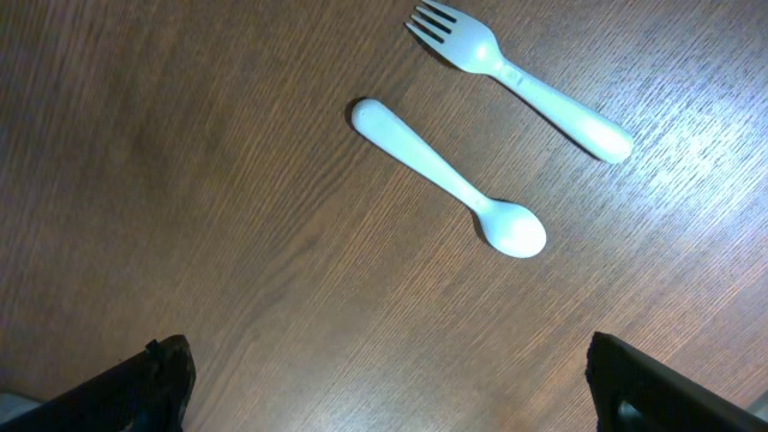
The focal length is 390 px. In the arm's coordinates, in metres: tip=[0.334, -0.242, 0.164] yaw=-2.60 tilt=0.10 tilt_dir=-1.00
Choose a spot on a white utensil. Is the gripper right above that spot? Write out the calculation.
White utensil: pixel (513, 228)
Where the gripper would land: (382, 182)
Gap right in the image: about 0.087 m
Gap up in the image: about -0.029 m
Image right, in the arm's axes = (cos(yaw), sin(yaw)) = (cos(-2.60), sin(-2.60)) = (-0.857, -0.516)
Image up, in the arm's axes = (-sin(yaw), cos(yaw)) = (0.516, -0.857)
Move = gap right * image right + gap up * image up = 0.087 * (-0.857, -0.516) + (-0.029) * (0.516, -0.857) = (-0.090, -0.020) m
Target = tip + move = (0.334, -0.242) + (-0.090, -0.020) = (0.244, -0.262) m
Length of the move = sqrt((-0.090)^2 + (-0.020)^2) = 0.092 m
Lined up (within 0.02 m)? 0.092 >= 0.02, so no
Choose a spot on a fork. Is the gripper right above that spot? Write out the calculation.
Fork: pixel (462, 40)
Where the gripper would land: (382, 182)
Gap right in the image: about 0.045 m
Gap up in the image: about 0.086 m
Image right, in the arm's axes = (cos(yaw), sin(yaw)) = (cos(-2.60), sin(-2.60)) = (-0.857, -0.516)
Image up, in the arm's axes = (-sin(yaw), cos(yaw)) = (0.516, -0.857)
Move = gap right * image right + gap up * image up = 0.045 * (-0.857, -0.516) + 0.086 * (0.516, -0.857) = (0.006, -0.097) m
Target = tip + move = (0.334, -0.242) + (0.006, -0.097) = (0.340, -0.339) m
Length of the move = sqrt(0.006^2 + (-0.097)^2) = 0.097 m
Lined up (within 0.02 m)? 0.097 >= 0.02, so no
